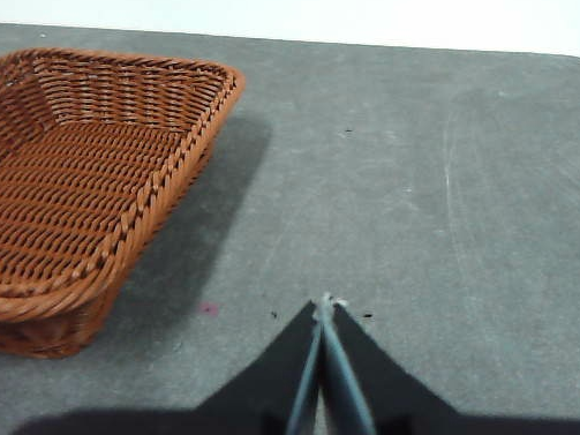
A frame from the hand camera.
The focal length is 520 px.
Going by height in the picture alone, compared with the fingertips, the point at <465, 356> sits lower.
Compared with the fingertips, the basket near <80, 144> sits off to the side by 18.9 cm to the left.
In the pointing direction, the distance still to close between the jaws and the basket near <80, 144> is 27.6 cm.
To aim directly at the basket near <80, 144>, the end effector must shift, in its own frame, down.
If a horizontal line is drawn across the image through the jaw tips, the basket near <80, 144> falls above it.
